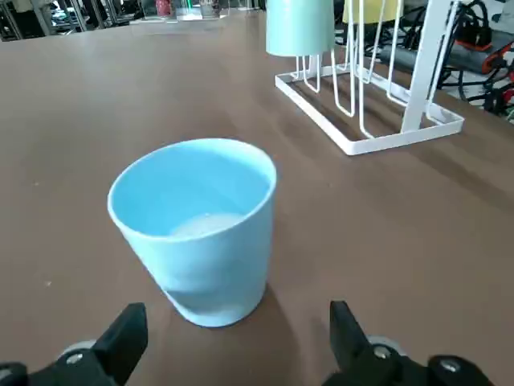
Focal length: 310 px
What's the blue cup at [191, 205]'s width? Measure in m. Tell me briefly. I'd estimate 0.071 m.
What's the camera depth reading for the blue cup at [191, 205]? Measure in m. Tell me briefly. 0.179 m or so.
